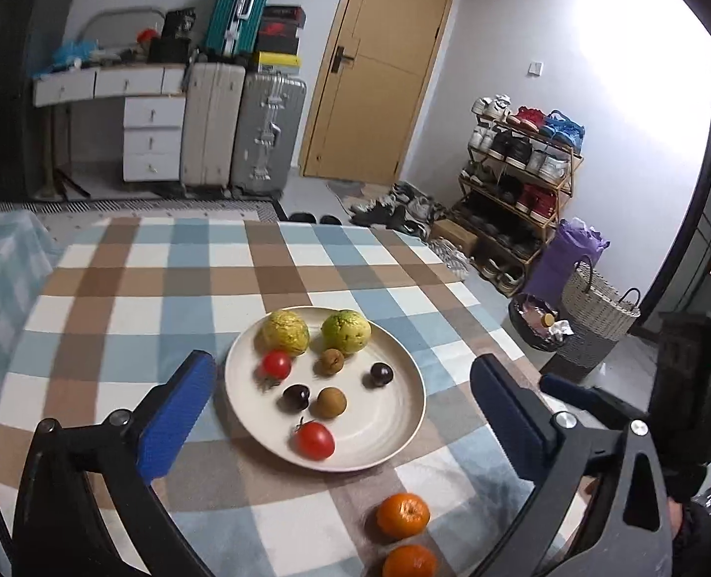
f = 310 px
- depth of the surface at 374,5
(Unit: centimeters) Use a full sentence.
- From where the picture was taken, the surface at 374,5 is about 152.4 cm away.
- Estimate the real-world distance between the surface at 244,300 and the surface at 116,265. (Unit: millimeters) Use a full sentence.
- The segment joining the surface at 244,300 and the surface at 116,265 has a length of 208 mm.
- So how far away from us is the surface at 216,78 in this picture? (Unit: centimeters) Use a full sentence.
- Measured from the camera, the surface at 216,78 is 115.9 cm away.
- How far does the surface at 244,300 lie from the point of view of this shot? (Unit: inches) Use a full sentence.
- The depth of the surface at 244,300 is 14.7 in.
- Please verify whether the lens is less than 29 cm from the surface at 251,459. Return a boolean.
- true
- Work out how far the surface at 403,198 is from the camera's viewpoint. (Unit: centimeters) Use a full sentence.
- The z-distance from the camera to the surface at 403,198 is 231.4 cm.
